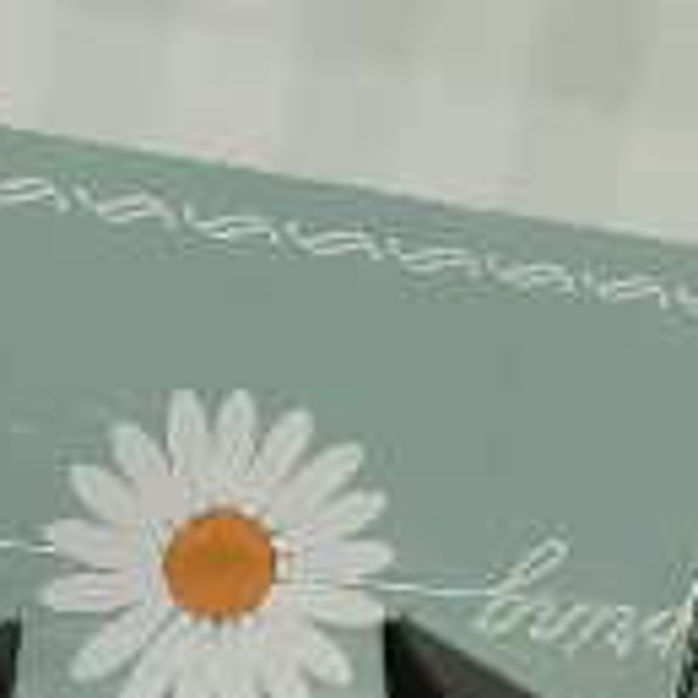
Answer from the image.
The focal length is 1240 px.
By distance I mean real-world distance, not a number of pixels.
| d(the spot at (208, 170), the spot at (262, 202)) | 2.1 cm |
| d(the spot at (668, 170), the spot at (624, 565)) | 14.1 cm |
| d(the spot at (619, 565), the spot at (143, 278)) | 20.2 cm |
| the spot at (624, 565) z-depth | 46.3 cm |
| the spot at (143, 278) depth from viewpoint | 40.6 cm |
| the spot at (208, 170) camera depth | 40.9 cm |
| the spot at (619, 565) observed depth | 46.2 cm |
